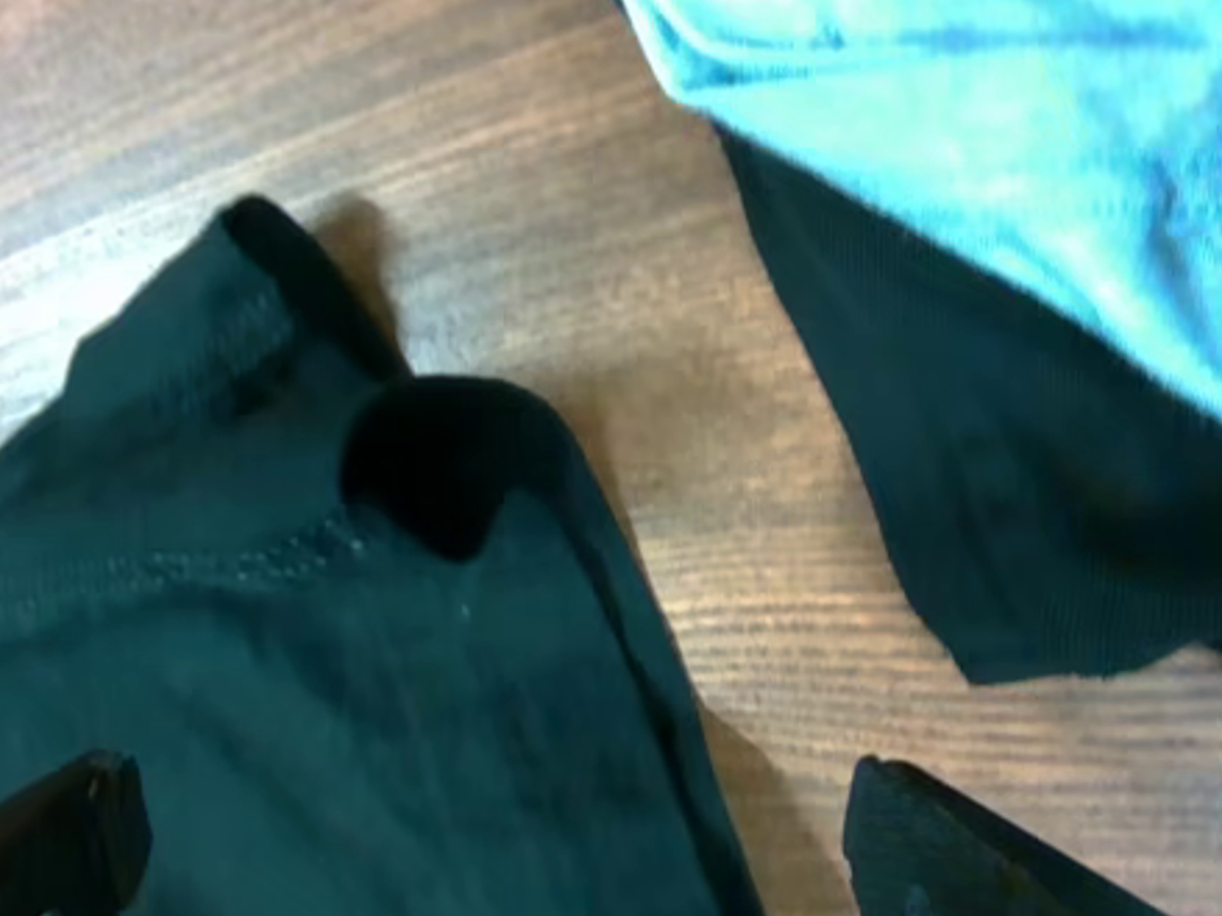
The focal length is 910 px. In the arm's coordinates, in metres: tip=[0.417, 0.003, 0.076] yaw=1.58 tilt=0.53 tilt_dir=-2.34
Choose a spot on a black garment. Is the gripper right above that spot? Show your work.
Black garment: at (1100, 535)
Where the gripper would land: (669, 621)
Offset right in the image: about 0.068 m
Offset up in the image: about 0.022 m
Image right, in the arm's axes = (cos(yaw), sin(yaw)) = (cos(1.58), sin(1.58)) = (-0.009, 1.000)
Image up, in the arm's axes = (-sin(yaw), cos(yaw)) = (-1.000, -0.009)
Move = offset right * image right + offset up * image up = 0.068 * (-0.009, 1.000) + 0.022 * (-1.000, -0.009) = (-0.023, 0.068) m
New position = tip + move = (0.417, 0.003) + (-0.023, 0.068) = (0.394, 0.071) m
Distance to move = sqrt((-0.023)^2 + 0.068^2) = 0.072 m
Lined up (within 0.02 m)? 0.072 >= 0.02, so no
